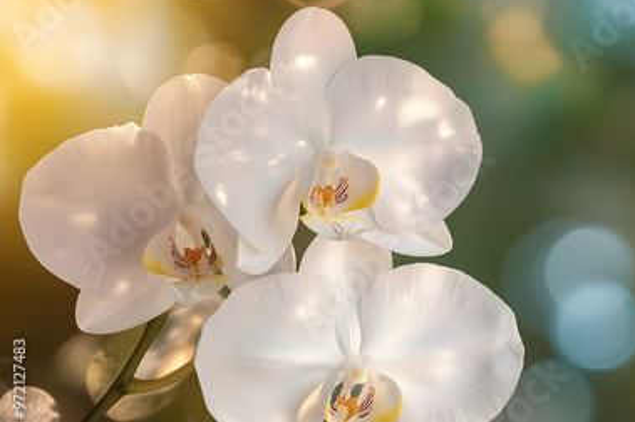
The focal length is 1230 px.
- Can I get the width of the orchid flower cluster?
[A] 2.3 in [B] 3.6 in [C] 1.4 in [D] 5.6 in
- D
- width of the orchid lip at pixel 186,258?
[A] 0.9 in [B] 0.4 in
- A
- How far off is the orchid lip at pixel 186,258 from whoever took this picture?
[A] 56.3 in [B] 27.5 in [C] 13.5 in
- C
- What distance is the orchid bloom at pixel 359,359 from the camera at?
[A] 31.5 in [B] 14.9 in
- B
